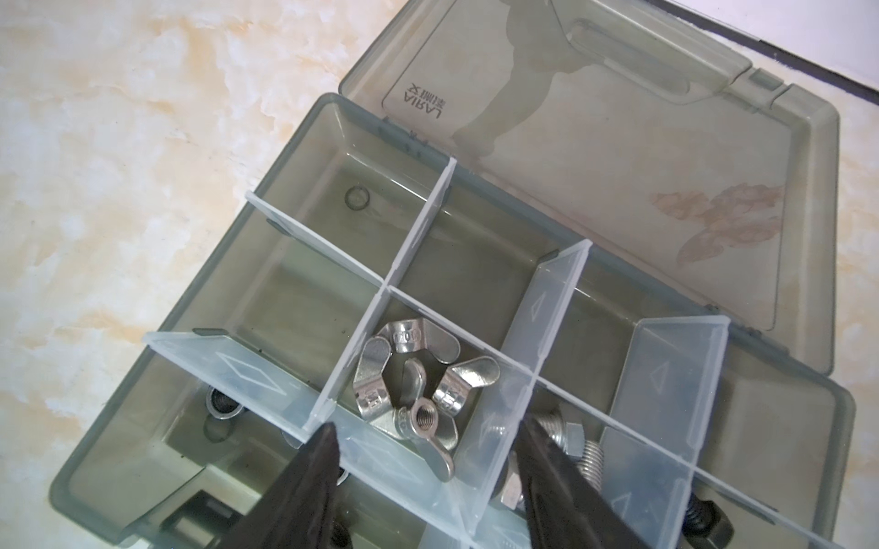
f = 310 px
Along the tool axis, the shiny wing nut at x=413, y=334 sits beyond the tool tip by 0.081 metres.
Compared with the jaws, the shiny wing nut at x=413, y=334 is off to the left.
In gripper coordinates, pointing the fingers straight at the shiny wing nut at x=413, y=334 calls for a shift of 0.011 metres to the left and 0.024 metres down.
